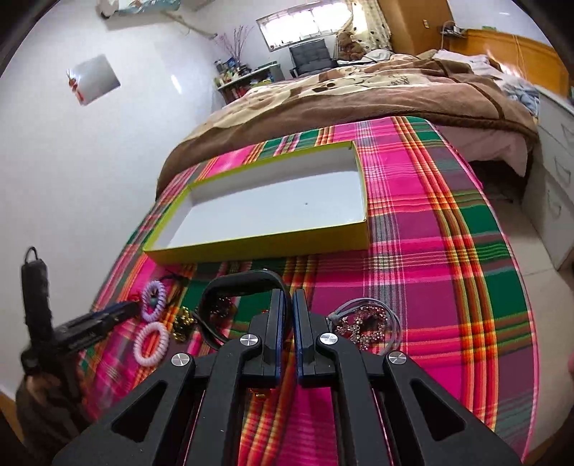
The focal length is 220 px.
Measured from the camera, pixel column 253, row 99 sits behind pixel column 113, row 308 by 92 centimeters.
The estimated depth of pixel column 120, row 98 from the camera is 107 centimeters.
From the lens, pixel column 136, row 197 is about 134 centimeters away.
